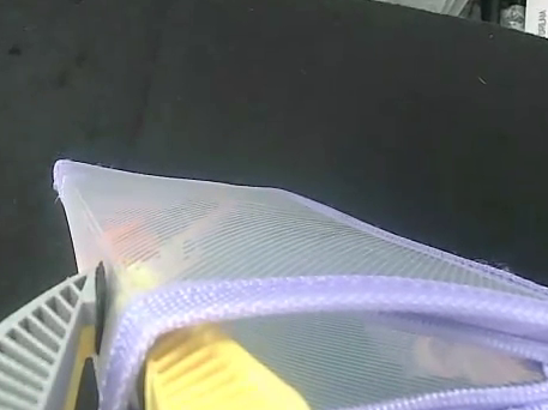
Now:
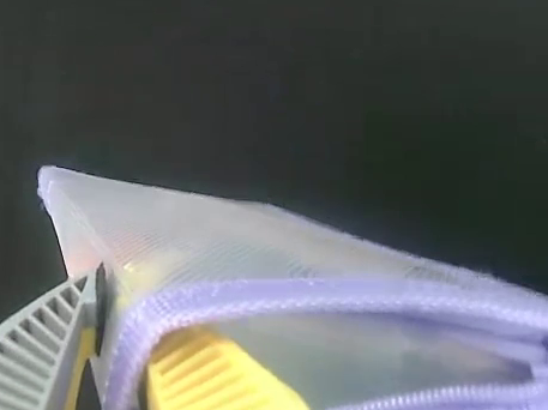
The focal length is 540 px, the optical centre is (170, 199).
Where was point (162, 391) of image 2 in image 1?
on the gripper
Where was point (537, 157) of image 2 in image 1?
out of view
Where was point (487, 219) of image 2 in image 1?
out of view
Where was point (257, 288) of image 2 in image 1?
moved
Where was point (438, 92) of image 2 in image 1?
out of view
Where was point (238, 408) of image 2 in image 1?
on the gripper
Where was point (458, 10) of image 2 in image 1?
out of view
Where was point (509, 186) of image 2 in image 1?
out of view
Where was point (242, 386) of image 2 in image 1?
on the gripper
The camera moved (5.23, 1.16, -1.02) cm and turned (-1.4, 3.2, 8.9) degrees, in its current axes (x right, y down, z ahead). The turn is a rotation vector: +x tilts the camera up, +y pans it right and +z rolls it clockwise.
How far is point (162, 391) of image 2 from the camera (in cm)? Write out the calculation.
Match in image 1: it moves with the camera, so can't triangulate
Depth by eye: about 9.4 cm
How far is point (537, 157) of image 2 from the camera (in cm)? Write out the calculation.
Match in image 1: out of view, so can't triangulate
Depth by eye: about 35.6 cm
